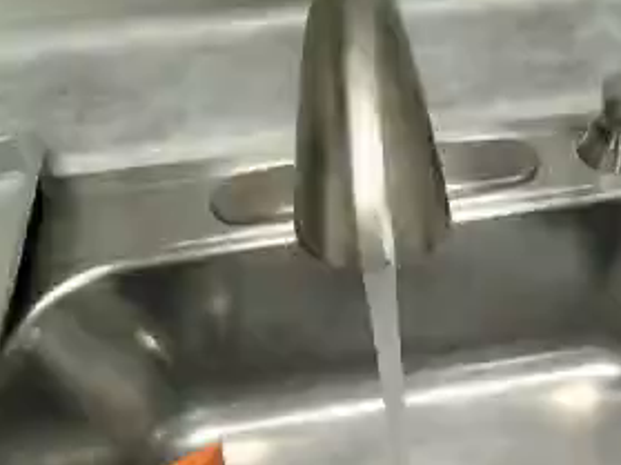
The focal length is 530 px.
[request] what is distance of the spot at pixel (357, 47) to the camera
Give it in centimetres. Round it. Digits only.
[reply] 18
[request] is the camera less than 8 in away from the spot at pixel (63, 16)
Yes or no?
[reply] no
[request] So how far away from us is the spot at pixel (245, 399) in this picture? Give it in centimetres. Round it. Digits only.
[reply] 52
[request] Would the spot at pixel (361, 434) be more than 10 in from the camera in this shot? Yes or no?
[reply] yes
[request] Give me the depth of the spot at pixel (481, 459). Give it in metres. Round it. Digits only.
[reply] 0.46
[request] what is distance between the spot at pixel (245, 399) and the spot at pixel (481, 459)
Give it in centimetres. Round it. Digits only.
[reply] 24
